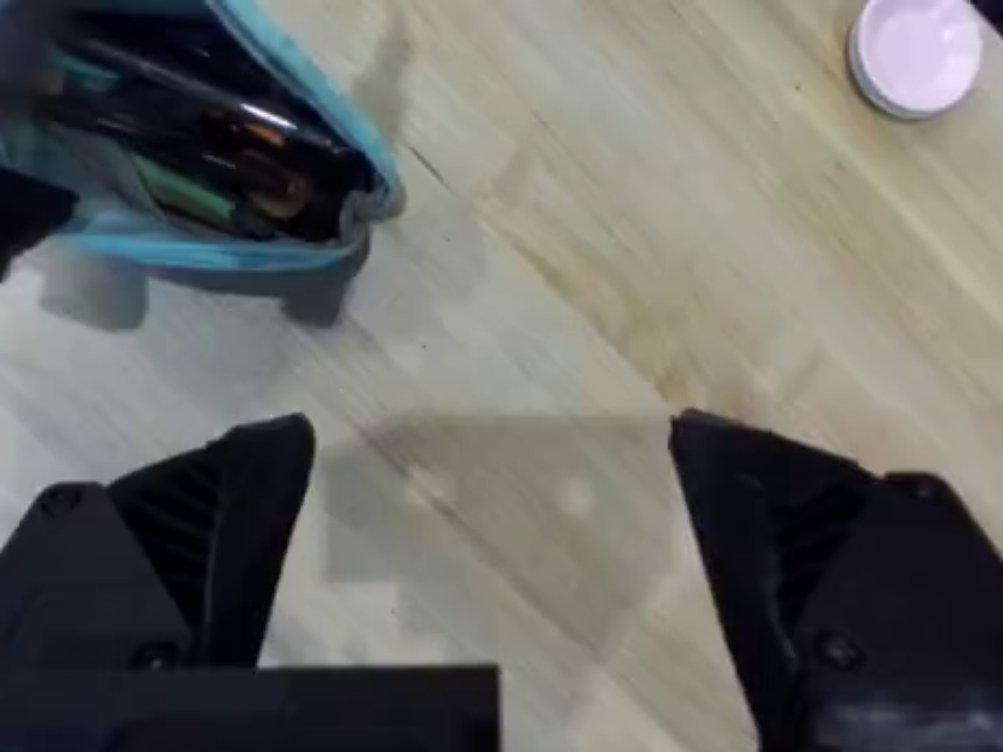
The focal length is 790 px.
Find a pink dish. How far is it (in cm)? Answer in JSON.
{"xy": [917, 35], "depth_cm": 46.5}
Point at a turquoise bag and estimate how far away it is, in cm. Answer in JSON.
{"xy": [119, 227], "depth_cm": 36.5}
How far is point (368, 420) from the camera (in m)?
0.435
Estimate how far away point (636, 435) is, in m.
0.454
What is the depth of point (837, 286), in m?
0.472
